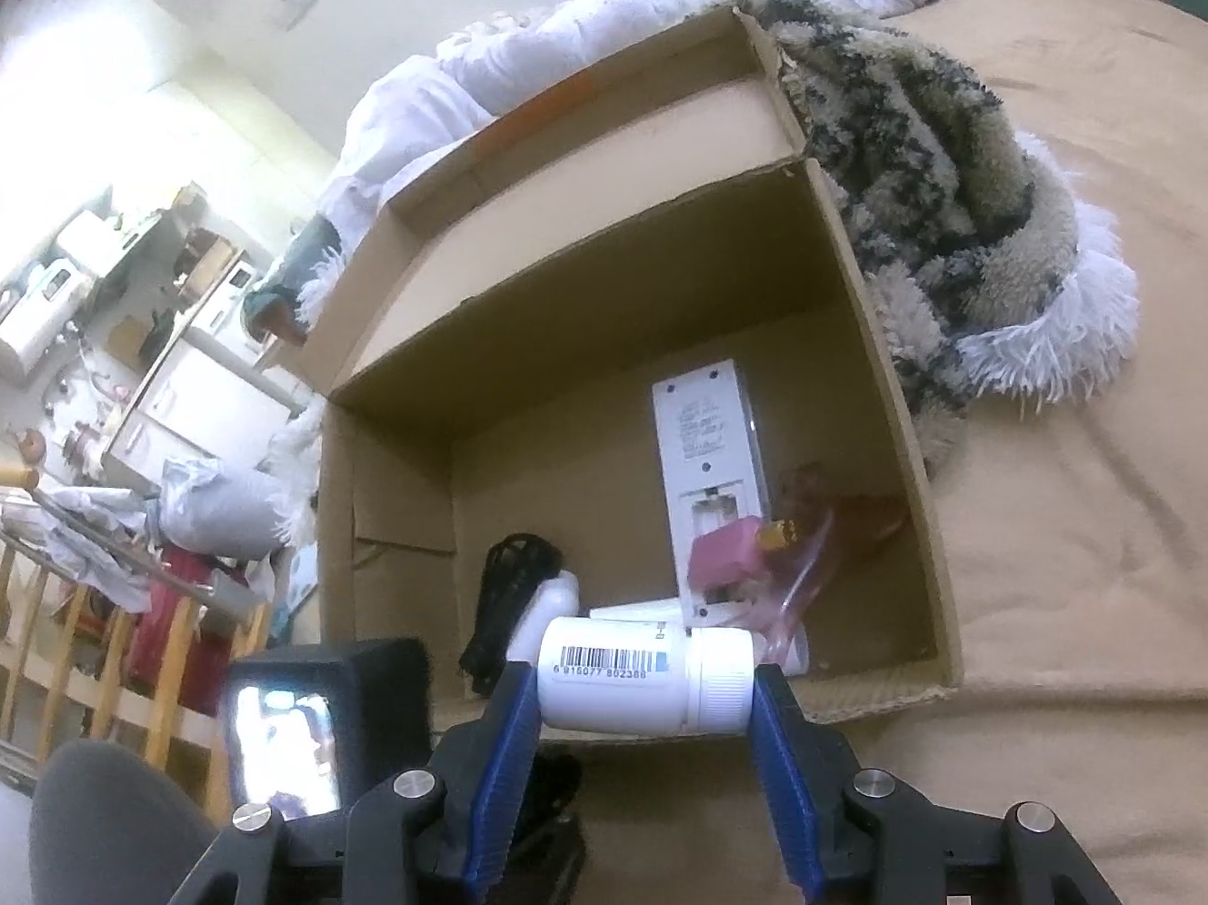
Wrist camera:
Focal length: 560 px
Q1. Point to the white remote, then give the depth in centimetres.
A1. (x=705, y=453), 25 cm

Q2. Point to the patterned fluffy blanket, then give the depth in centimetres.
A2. (x=949, y=188), 22 cm

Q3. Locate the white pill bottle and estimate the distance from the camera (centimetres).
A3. (x=641, y=671), 11 cm

